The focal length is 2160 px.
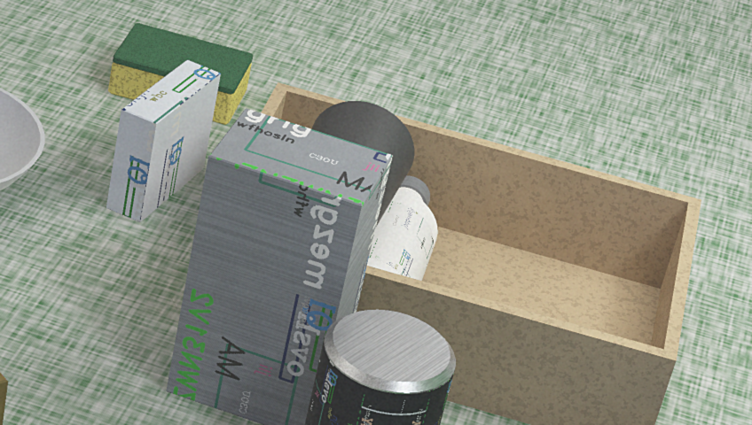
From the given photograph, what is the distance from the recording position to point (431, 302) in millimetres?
1307

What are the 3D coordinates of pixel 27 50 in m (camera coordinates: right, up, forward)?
(-0.260, 0.120, 1.605)

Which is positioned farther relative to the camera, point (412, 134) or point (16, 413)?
point (412, 134)

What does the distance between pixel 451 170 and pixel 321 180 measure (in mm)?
287

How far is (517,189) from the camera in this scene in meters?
1.477

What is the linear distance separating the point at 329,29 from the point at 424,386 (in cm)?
61.7

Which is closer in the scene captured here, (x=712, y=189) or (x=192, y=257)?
(x=192, y=257)

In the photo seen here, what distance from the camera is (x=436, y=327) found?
4.313ft

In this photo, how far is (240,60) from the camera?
1.589 metres

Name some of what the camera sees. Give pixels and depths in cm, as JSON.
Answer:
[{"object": "sponge", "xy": [168, 52], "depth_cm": 157.8}]

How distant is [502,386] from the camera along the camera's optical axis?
132.6cm

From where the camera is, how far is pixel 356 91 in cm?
165.1

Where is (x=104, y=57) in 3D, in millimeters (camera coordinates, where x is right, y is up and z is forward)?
(-204, 116, 1619)

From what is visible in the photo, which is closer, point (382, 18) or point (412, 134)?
point (412, 134)

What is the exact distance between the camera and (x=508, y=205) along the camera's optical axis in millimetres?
1485

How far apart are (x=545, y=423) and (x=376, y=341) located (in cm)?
19.0

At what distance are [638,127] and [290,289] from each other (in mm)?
536

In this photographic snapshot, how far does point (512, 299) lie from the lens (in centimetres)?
144.5
